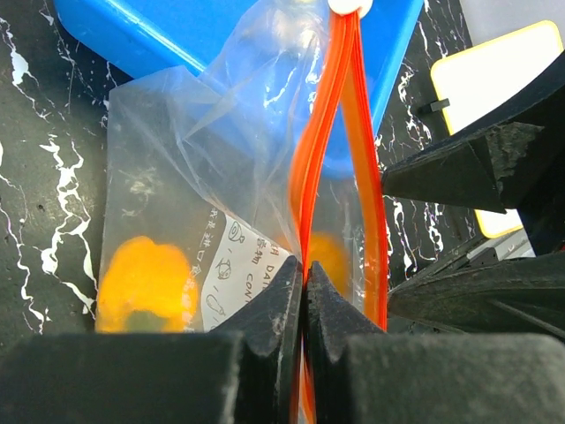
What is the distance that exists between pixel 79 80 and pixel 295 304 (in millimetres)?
341

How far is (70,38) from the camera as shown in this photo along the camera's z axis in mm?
350

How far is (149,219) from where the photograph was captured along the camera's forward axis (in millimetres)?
335

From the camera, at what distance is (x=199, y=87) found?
11.40 inches

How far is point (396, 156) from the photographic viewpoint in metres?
0.550

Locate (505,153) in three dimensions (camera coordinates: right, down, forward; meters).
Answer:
(0.106, -0.028, 0.174)

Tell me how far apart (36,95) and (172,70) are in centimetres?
13.5

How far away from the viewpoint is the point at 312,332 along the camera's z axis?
77 millimetres

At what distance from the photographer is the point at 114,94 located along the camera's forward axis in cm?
35.8

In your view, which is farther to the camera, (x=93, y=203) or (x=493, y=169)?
(x=93, y=203)

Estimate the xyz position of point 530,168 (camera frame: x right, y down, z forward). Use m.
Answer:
(0.122, -0.022, 0.179)

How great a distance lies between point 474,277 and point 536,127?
0.086 meters

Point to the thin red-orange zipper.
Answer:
[317,159]

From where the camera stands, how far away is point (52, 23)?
34.4cm

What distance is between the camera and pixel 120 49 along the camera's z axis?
29.9 centimetres

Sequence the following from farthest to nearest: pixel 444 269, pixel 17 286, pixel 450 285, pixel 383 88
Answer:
1. pixel 444 269
2. pixel 383 88
3. pixel 17 286
4. pixel 450 285

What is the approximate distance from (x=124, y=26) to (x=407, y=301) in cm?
24.6

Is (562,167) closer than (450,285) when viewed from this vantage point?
No
